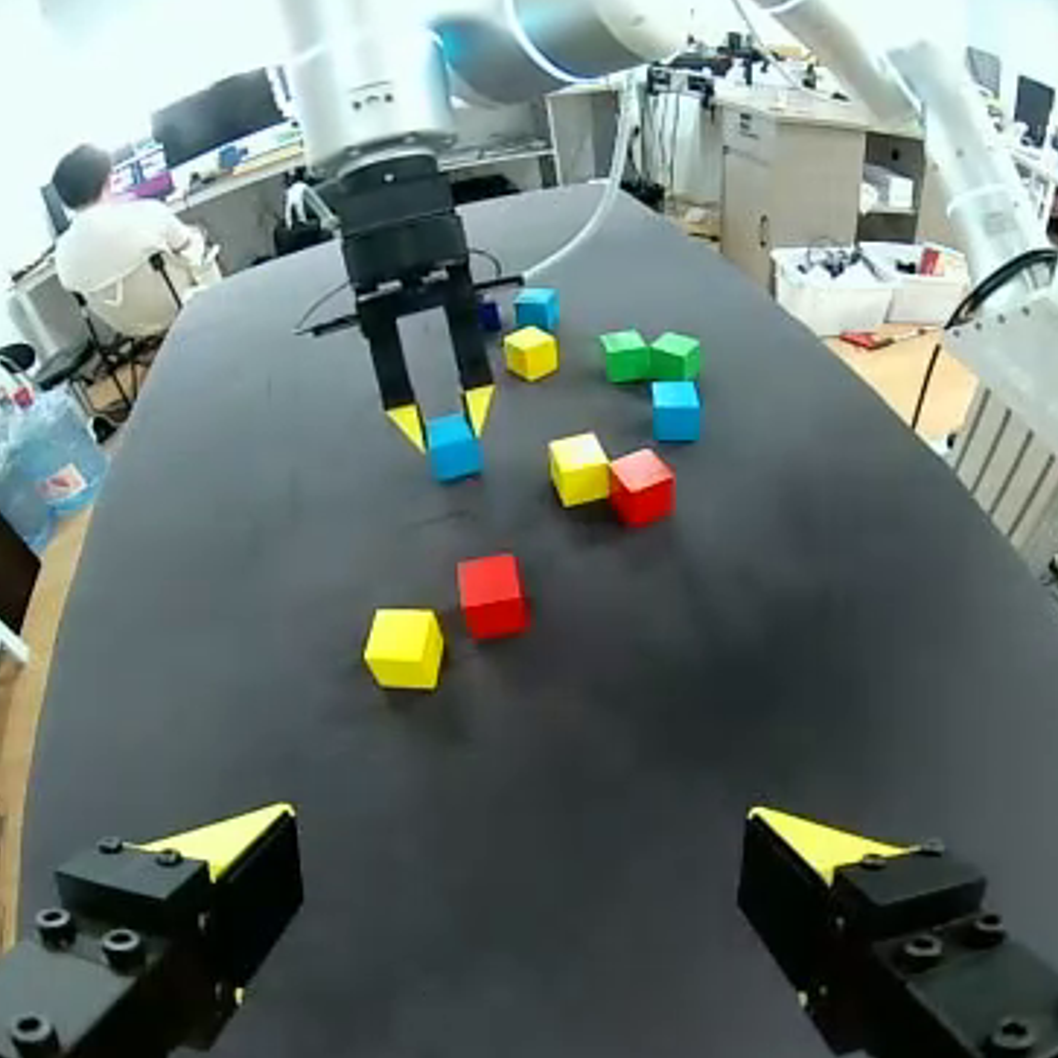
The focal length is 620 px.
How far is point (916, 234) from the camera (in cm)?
179.0
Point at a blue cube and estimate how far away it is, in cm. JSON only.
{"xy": [674, 397], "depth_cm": 39.2}
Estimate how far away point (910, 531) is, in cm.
33.6
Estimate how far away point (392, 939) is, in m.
0.238
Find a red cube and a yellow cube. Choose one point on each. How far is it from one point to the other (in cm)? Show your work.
Red cube: at (494, 596), depth ≈ 31.2 cm
Yellow cube: at (409, 639), depth ≈ 30.2 cm
Offset across the image ≈ 4.7 cm
Depth offset = 31.2 − 30.2 = 1.0 cm
Total distance = √(offset across the image² + depth offset²) = √(4.7² + 1.0²) = 4.8 cm
